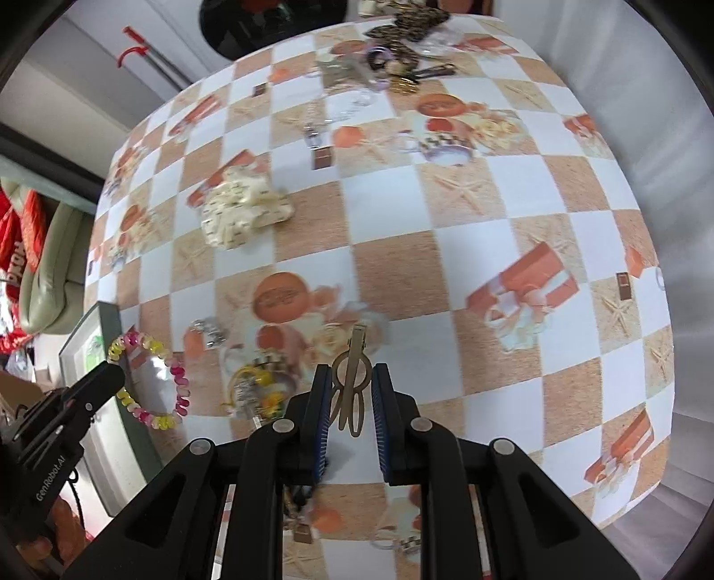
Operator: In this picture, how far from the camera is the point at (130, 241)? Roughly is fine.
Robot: 29 cm
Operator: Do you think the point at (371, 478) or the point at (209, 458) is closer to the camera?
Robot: the point at (209, 458)
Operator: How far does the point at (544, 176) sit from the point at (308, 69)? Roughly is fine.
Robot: 31 cm
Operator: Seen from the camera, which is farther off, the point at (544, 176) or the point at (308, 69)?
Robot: the point at (308, 69)
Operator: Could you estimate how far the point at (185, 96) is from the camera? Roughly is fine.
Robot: 31 cm
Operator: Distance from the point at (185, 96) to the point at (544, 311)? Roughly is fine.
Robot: 59 cm
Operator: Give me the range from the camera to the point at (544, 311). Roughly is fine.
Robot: 18 cm
